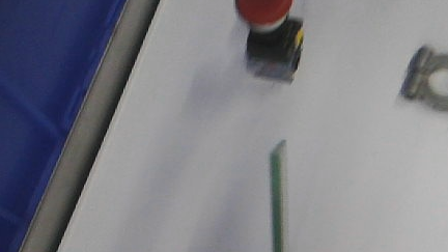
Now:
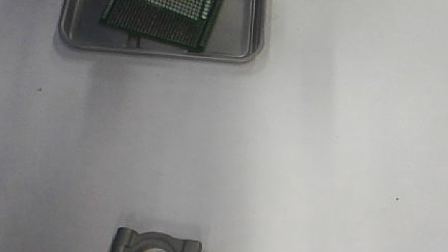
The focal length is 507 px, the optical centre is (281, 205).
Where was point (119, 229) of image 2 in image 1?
[419, 49]
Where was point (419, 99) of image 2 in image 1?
out of view
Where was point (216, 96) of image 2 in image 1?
out of view
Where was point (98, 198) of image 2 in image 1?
[399, 27]
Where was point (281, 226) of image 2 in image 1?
out of view
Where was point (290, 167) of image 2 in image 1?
out of view
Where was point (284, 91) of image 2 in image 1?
out of view
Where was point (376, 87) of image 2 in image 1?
out of view
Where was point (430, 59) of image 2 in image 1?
out of view
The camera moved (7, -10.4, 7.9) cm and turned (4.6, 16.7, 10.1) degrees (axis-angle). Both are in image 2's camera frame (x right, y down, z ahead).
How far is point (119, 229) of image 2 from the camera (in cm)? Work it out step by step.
Match in image 1: (419, 49)
Lens distortion: small
Without the rotation = (419, 49) rotated by (-4.6, -16.7, -10.1) degrees = (243, 88)
Parallax in y = 88 − 229 = -141 px
Pixels from centre = 88 − 205 = -117 px
Depth = (focal length × move down − pixels from centre × move ahead) ÷ parallax = (507 × (-10.4) − (-117) × 7.9) ÷ (-141) = (-5272.8 − (-924.3)) ÷ (-141) = -4348.5 ÷ (-141) = 30.8 cm
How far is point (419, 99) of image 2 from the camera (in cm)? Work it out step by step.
Match in image 1: out of view, so can't triangulate
Depth by eye ≈ 37.8 cm
